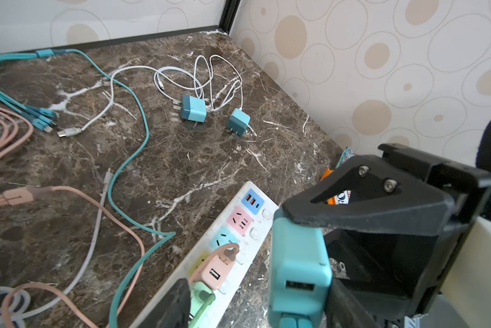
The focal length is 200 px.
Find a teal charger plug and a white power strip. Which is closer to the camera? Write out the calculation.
Teal charger plug: pixel (192, 112), depth ≈ 38.5 cm
White power strip: pixel (262, 206), depth ≈ 34.9 cm
Comparison: 34.9 < 38.5
Closer: white power strip
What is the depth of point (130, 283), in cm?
24.3
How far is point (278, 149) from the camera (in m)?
0.49
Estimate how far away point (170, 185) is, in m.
0.32
